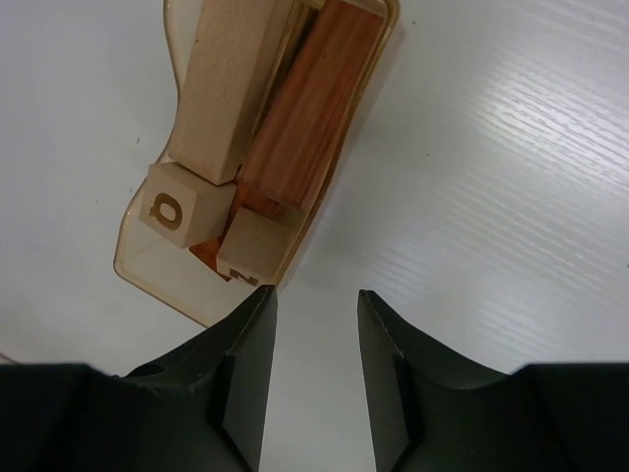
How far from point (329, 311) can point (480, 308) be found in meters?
0.088

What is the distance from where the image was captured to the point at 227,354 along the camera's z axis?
0.083 meters

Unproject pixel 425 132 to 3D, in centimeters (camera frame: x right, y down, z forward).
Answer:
(5.4, -5.0, 19.0)

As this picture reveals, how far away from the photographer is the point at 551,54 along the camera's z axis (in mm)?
164

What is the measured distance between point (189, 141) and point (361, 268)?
116 mm

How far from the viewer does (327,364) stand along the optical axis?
0.261 metres

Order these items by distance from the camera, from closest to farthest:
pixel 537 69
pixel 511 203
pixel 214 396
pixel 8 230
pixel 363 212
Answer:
pixel 214 396, pixel 537 69, pixel 511 203, pixel 363 212, pixel 8 230

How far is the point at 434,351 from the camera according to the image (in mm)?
85

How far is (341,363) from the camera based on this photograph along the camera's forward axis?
0.257 meters

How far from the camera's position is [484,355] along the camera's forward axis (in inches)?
8.80

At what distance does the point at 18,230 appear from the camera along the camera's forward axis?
0.306 meters

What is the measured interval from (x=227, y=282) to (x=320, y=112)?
0.349ft

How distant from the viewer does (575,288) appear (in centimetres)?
19.5

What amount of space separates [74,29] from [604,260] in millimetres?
310

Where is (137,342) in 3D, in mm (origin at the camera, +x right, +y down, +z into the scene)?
(-139, 84, 311)

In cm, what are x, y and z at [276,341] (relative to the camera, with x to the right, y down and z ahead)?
(-2.6, 7.2, 26.8)

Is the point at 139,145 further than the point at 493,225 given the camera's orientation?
Yes

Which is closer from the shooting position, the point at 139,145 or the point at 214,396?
the point at 214,396

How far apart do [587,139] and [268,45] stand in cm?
14.3

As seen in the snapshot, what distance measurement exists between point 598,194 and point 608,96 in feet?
0.139

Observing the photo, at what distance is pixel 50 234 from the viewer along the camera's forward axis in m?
0.297

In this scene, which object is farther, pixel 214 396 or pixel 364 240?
pixel 364 240

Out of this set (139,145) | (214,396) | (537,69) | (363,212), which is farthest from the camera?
(139,145)
